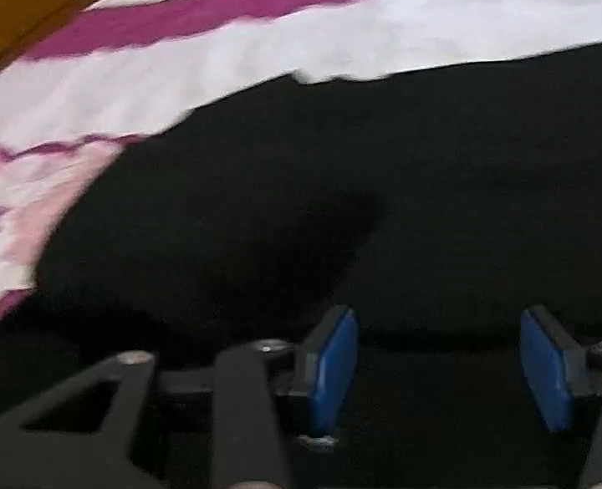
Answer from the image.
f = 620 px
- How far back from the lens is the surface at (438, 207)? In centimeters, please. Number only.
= 27.6
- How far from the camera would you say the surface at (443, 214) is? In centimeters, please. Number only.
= 27.1
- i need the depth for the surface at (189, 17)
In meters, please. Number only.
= 0.737
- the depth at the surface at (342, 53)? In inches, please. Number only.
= 17.7
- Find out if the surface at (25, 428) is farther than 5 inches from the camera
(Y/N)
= N.
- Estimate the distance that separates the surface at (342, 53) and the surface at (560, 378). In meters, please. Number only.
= 0.396
